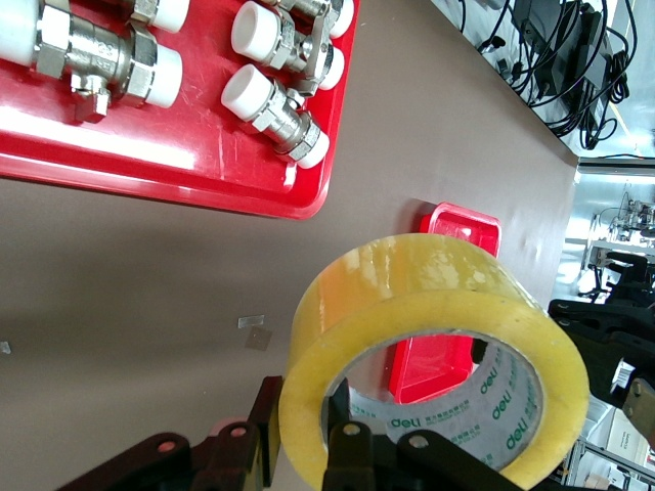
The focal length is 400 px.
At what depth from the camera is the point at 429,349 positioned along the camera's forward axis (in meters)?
0.71

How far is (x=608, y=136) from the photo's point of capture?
1.27 meters

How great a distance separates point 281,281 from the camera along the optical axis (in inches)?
17.53

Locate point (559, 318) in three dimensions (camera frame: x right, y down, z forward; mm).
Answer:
(165, 50, 285)

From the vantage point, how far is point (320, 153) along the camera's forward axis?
1.285 ft

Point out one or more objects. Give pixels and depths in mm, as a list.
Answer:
- tape (409, 296): 123 mm

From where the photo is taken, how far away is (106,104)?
25.4cm

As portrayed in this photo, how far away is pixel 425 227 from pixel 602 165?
1.10m

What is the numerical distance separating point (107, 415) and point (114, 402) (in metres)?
0.01

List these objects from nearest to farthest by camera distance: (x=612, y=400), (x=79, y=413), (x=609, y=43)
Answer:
(x=612, y=400) < (x=79, y=413) < (x=609, y=43)

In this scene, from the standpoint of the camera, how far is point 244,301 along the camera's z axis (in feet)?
1.36

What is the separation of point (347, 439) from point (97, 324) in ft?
0.92

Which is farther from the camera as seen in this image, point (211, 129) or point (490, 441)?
point (211, 129)

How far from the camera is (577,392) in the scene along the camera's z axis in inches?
5.30

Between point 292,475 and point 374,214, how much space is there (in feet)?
1.17

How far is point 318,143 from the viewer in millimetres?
383

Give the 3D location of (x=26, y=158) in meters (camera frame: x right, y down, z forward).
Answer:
(-0.191, -0.058, 0.247)

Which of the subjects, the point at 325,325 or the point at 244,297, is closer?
the point at 325,325
